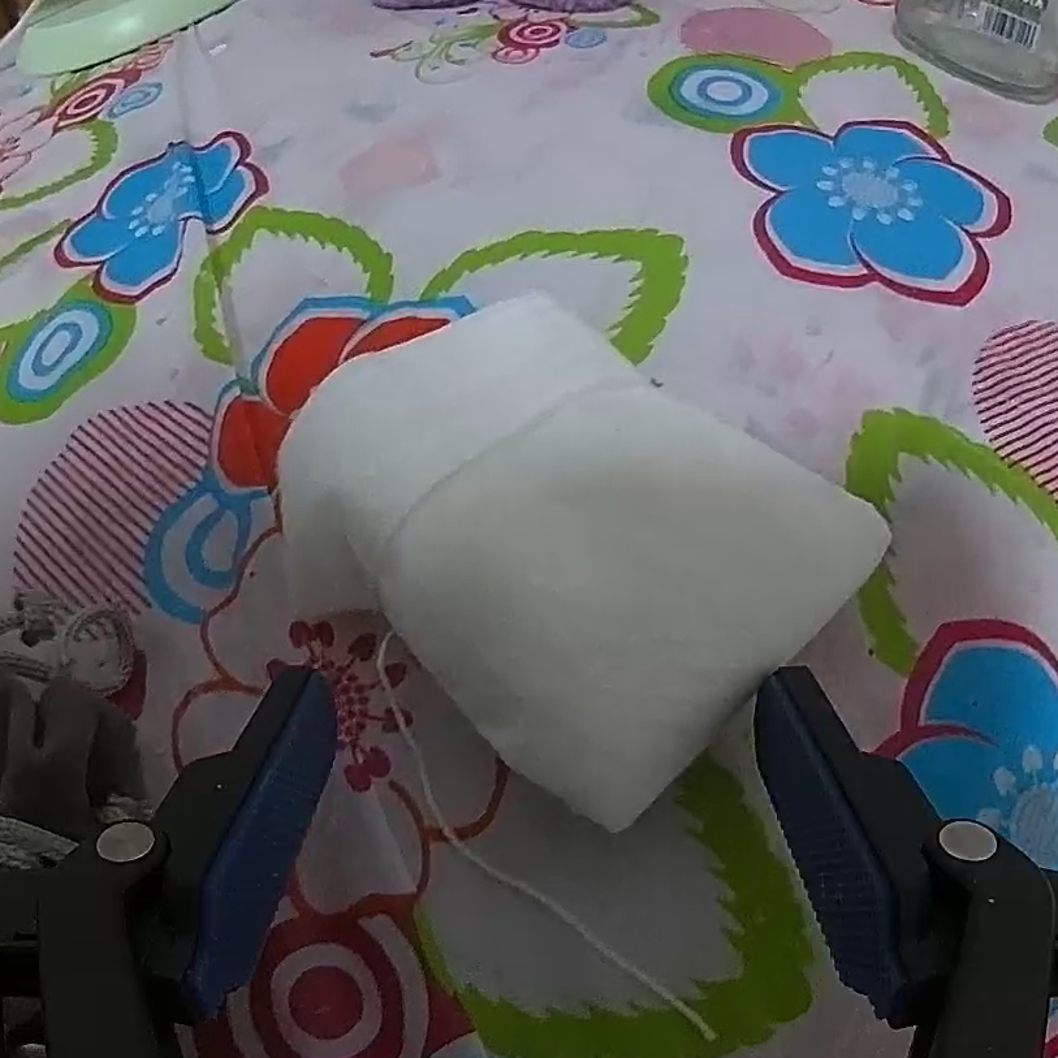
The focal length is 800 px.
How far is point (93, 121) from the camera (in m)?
0.281
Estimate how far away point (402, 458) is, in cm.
12.6
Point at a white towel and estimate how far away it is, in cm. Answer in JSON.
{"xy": [596, 564], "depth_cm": 11.6}
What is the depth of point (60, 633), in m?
0.138
